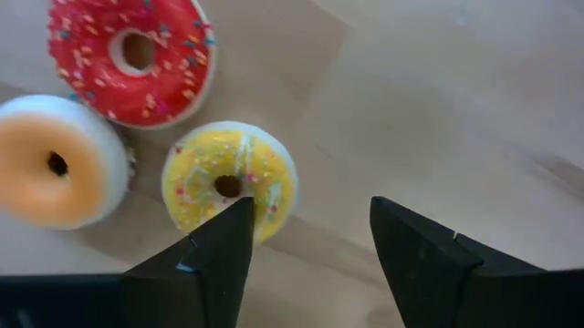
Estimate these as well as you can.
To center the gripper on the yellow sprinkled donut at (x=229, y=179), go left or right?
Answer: left
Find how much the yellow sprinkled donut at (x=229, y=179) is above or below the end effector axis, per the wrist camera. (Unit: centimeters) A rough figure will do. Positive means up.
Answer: 1
